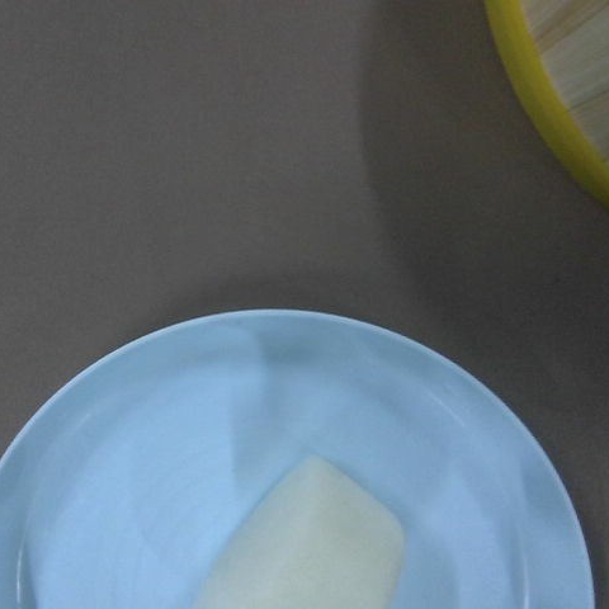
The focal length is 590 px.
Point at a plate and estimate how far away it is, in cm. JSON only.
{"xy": [109, 508], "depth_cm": 18.0}
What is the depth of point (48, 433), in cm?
16.9
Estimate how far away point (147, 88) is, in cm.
18.0
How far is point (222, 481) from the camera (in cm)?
17.9
